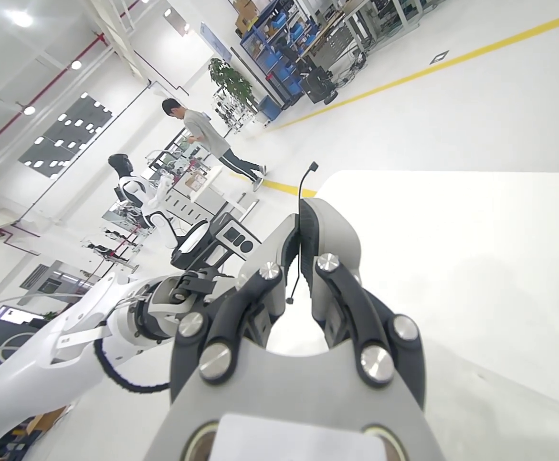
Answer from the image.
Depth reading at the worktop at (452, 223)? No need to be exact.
It's 0.3m away.
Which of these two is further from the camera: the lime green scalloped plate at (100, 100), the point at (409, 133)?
No lime green scalloped plate in view, so I can't say.
